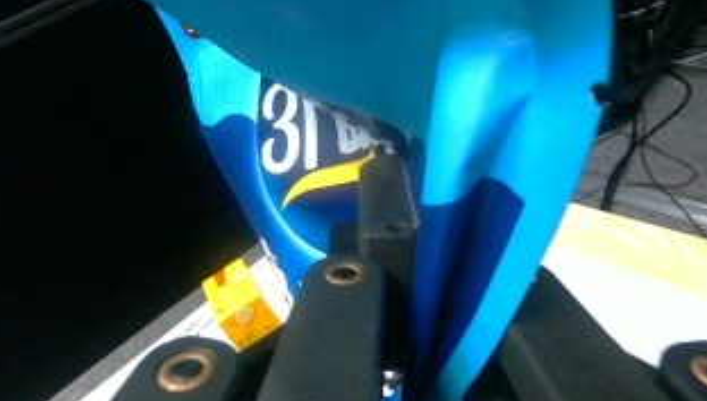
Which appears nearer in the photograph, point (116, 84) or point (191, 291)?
point (116, 84)

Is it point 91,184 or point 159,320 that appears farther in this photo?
point 159,320

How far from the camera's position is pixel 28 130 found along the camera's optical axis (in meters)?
1.01

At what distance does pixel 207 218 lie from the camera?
4.248 ft

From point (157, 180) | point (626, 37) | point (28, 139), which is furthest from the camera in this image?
point (626, 37)

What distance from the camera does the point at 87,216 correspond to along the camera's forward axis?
1.13 meters

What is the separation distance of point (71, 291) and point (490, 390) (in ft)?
4.26

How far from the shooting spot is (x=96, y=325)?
122.9 centimetres

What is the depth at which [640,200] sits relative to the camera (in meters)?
1.31

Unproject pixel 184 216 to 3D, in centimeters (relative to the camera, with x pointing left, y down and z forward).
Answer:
(43.0, 3.9, 125.9)

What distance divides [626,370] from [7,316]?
1330 millimetres

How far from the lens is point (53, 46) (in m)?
0.98

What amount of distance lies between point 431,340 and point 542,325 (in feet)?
0.06

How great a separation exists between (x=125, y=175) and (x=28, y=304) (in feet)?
1.17

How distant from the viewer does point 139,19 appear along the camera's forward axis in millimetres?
1046

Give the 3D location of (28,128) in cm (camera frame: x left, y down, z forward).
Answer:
(67.3, -15.1, 100.6)

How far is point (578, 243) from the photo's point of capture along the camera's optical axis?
0.50 meters
